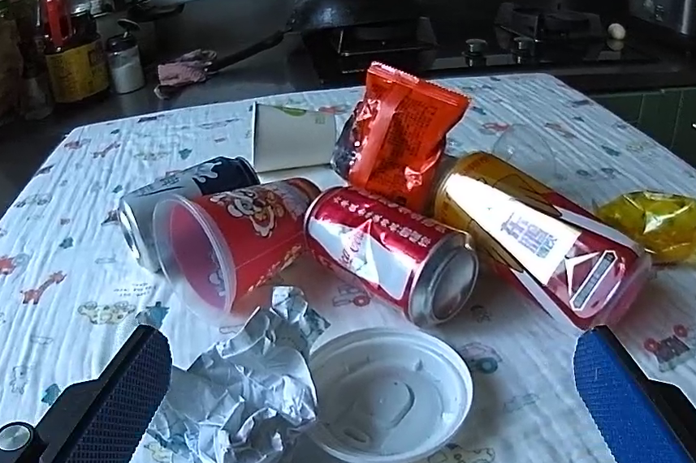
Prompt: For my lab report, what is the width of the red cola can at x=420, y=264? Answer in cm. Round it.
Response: 5 centimeters

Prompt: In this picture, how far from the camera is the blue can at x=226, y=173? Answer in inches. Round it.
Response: 15 inches

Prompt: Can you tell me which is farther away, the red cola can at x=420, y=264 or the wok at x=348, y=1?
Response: the wok

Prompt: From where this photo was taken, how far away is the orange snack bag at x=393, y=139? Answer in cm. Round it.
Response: 36 centimeters

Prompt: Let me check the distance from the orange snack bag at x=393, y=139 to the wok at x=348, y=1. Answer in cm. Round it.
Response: 67 centimeters

